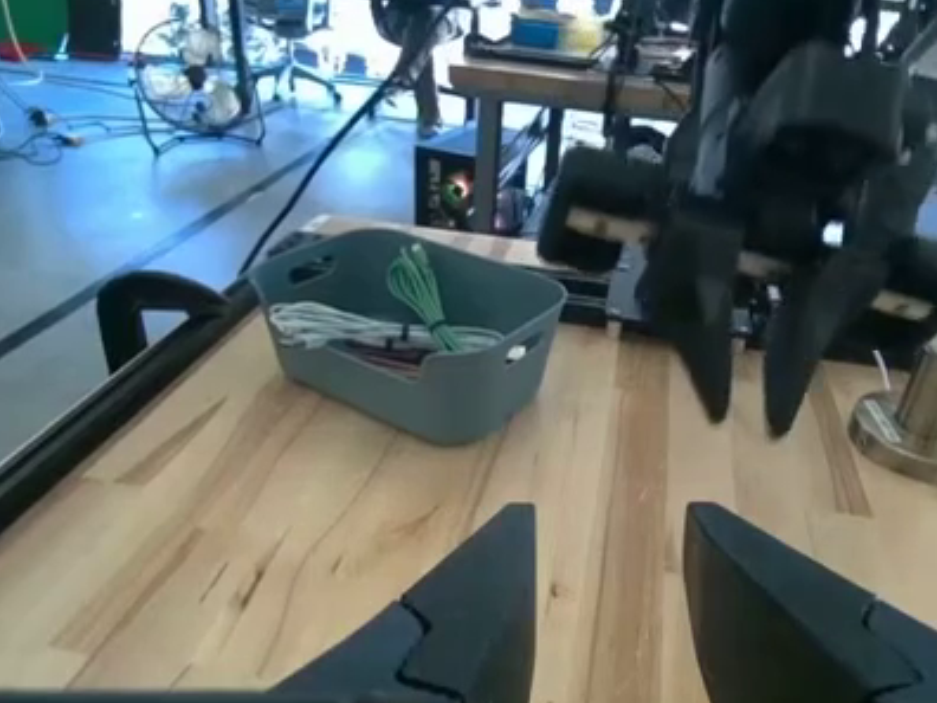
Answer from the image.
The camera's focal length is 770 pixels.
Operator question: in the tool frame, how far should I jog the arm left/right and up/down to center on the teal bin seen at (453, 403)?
left 69 mm, then down 107 mm
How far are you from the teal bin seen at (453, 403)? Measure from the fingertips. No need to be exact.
384 mm
